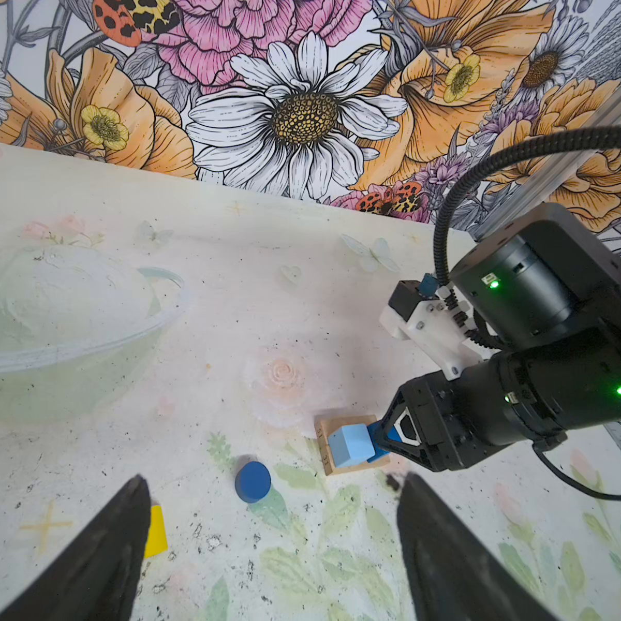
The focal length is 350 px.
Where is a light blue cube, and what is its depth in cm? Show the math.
Pixel: (349, 443)
Edges: (331, 452), (370, 438)
Apparent size = sqrt((370 - 331)^2 + (452 - 438)^2) = 41 px
Real size ≈ 4.1 cm
Distance from the camera = focal length * real size / apparent size = 350 * 4.1 / 41 = 35.0 cm
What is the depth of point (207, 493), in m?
0.307
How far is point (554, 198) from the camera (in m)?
0.741
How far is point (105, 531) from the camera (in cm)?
7.3
